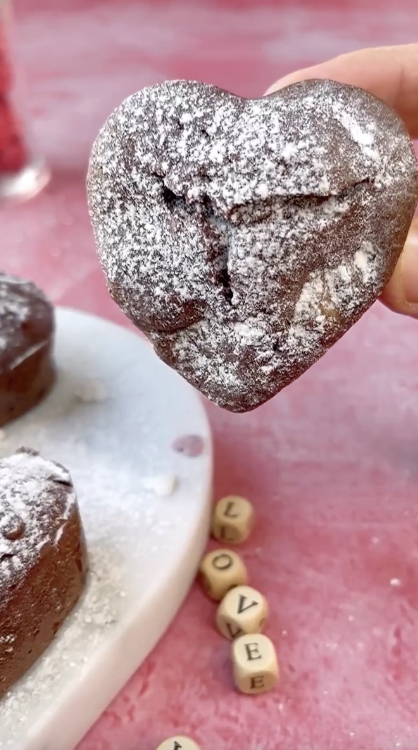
the wooden letter bead at (254, 663) width across ... 0.9 cm
